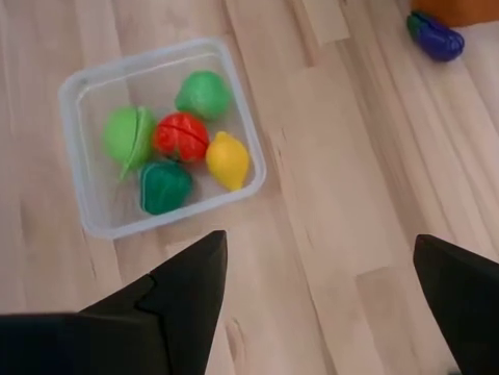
Is the yellow lemon positioned less than 20 cm from the arm's fingertips?
A. Yes
B. No
B
